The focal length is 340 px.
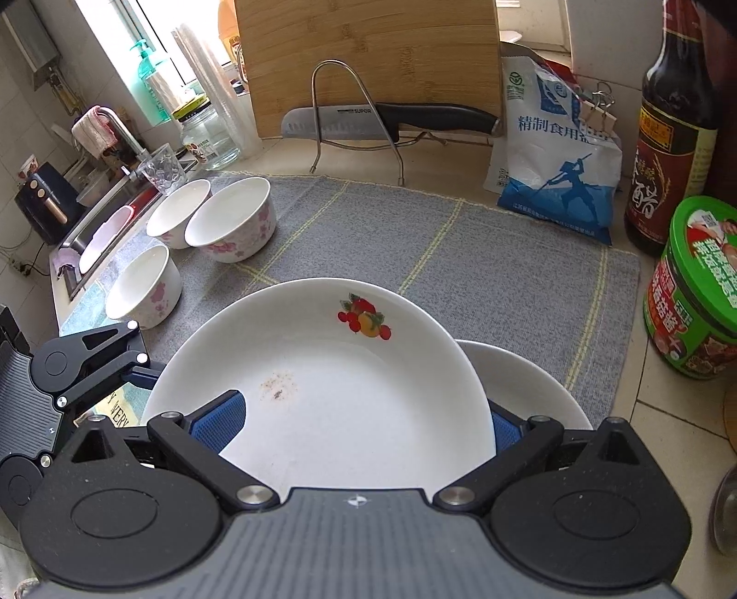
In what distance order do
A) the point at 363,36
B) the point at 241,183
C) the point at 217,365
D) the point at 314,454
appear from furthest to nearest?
the point at 241,183
the point at 363,36
the point at 217,365
the point at 314,454

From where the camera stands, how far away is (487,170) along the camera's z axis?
330 mm

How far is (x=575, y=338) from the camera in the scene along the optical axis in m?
0.198

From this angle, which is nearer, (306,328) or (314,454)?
(314,454)

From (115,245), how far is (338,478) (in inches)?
27.70

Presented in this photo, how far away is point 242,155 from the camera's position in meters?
0.564

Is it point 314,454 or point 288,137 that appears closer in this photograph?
point 314,454

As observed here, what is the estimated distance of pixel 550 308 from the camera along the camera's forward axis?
0.218 metres

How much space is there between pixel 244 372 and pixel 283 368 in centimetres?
2.2

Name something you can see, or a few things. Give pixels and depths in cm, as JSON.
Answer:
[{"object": "grey mat", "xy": [484, 257], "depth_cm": 26.3}, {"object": "fruit-print plate", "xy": [322, 392], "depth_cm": 16.1}]

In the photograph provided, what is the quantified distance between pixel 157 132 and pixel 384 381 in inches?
43.44

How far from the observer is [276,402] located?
164mm

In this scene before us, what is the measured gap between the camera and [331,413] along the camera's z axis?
0.509ft

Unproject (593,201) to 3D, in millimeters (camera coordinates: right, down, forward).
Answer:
(189, -91, 215)

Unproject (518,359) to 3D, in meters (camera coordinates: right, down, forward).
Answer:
(0.080, 0.021, 0.156)

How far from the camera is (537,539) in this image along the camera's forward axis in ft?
0.131

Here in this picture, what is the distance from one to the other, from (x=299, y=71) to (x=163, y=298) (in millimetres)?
319

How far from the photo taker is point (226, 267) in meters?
0.370
